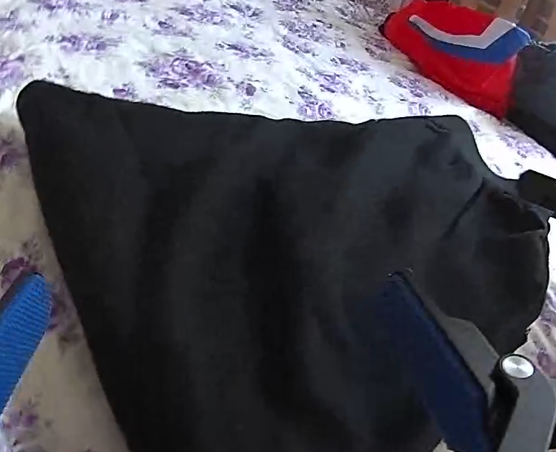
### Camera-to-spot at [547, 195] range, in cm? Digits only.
23.2

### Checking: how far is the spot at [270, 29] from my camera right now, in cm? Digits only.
51.3

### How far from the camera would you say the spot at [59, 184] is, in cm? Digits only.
17.3

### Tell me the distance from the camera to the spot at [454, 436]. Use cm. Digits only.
7.6

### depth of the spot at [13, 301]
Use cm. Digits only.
8.9

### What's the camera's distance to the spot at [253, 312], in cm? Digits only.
16.5

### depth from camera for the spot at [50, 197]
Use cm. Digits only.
17.0

